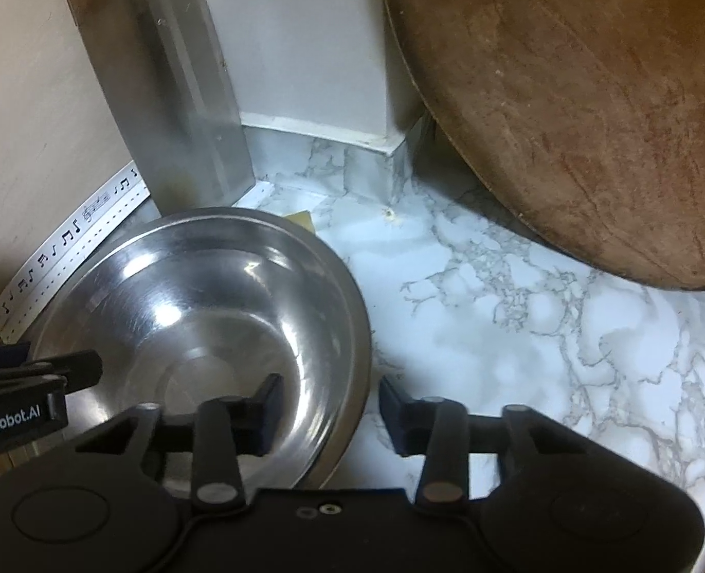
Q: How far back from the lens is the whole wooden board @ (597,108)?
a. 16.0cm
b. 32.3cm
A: a
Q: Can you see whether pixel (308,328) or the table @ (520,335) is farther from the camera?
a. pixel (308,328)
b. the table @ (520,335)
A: b
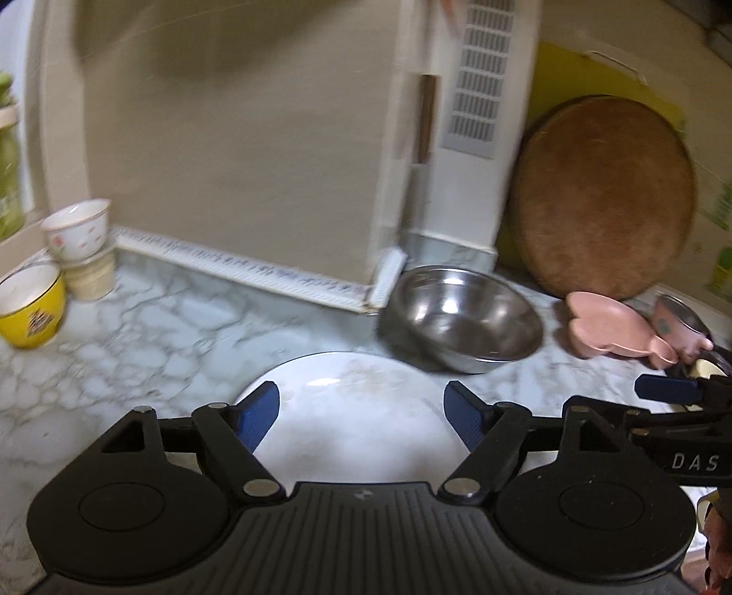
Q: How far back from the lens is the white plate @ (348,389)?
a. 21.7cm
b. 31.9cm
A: b
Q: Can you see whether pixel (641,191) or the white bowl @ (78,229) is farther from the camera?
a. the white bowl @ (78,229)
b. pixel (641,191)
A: b
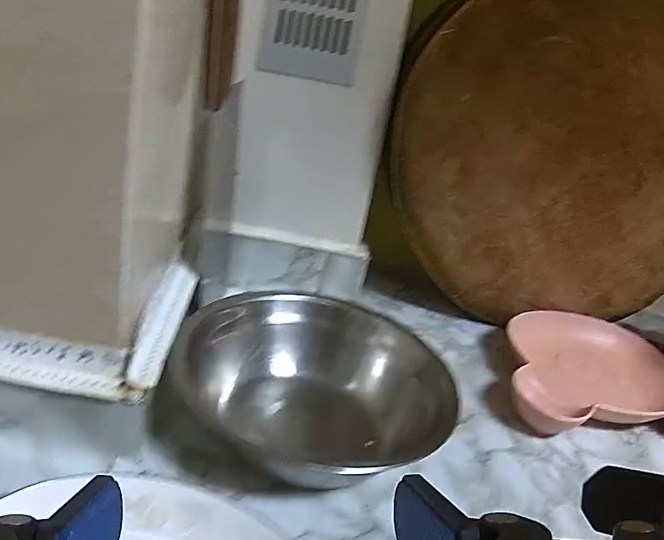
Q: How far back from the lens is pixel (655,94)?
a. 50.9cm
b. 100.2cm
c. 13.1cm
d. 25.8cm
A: a
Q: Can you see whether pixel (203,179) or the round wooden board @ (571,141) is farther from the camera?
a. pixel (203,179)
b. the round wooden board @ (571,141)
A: b
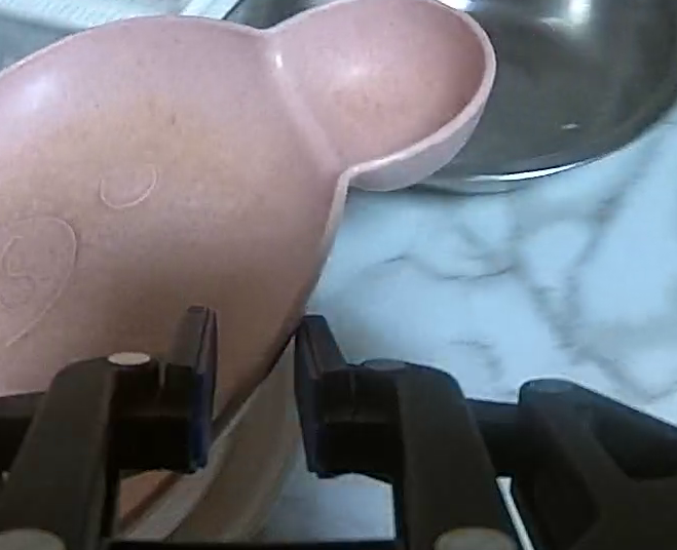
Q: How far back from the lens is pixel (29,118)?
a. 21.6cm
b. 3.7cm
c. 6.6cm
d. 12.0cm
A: a
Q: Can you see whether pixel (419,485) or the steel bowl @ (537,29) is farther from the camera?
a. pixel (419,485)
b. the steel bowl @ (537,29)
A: b
